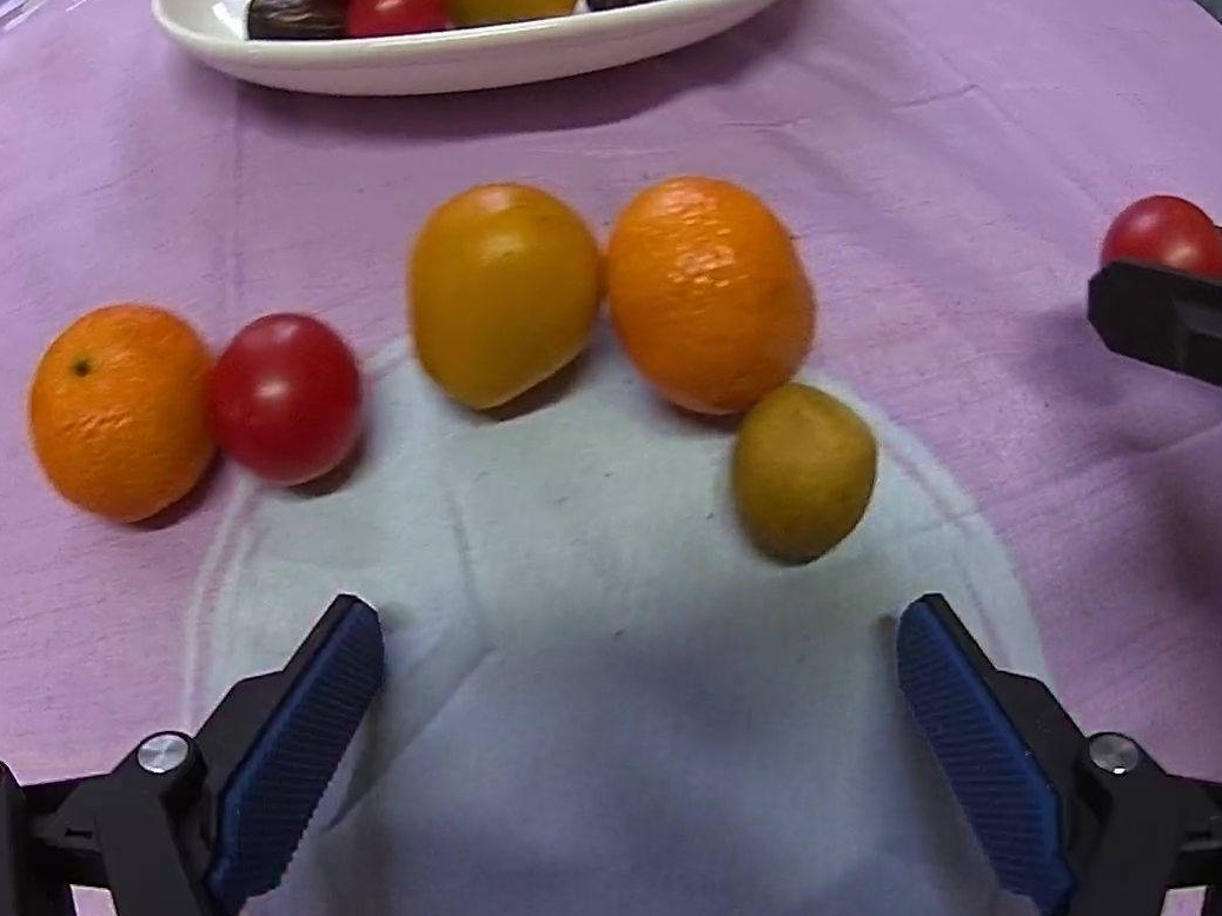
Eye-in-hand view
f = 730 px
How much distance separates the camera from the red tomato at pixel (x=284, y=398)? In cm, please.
11 cm
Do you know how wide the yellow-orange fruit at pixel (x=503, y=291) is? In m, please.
0.04 m
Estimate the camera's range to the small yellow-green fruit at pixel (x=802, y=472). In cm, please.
11 cm
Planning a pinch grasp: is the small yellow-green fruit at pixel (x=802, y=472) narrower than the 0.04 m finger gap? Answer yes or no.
yes
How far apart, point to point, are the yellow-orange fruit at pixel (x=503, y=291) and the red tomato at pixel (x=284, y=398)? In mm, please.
43 mm
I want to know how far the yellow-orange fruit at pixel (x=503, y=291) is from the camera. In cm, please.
12 cm
